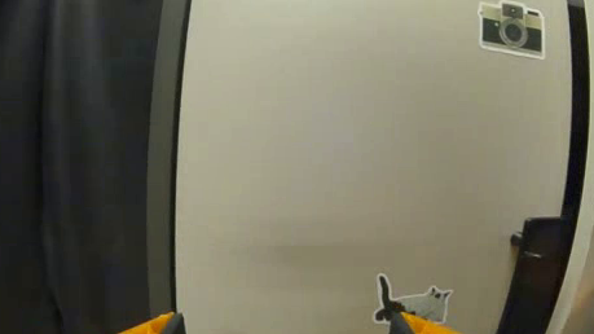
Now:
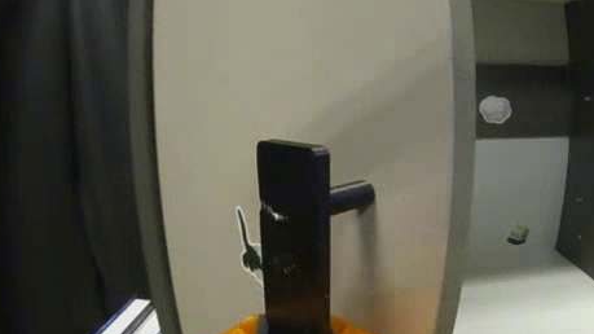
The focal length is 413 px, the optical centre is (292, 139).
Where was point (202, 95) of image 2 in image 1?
[288, 181]
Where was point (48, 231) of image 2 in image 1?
[6, 262]
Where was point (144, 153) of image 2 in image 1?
[169, 227]
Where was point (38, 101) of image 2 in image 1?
[6, 117]
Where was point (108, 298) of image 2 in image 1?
out of view
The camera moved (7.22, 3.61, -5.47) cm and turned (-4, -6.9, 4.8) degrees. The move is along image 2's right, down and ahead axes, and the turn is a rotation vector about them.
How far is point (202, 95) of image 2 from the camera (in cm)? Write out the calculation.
Same point in image 1: (288, 181)
Lens distortion: too large to triangulate
Depth by eye ≈ 23.1 cm
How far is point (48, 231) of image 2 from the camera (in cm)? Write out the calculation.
Same point in image 1: (6, 262)
Lens distortion: too large to triangulate
Depth by eye ≈ 68.4 cm
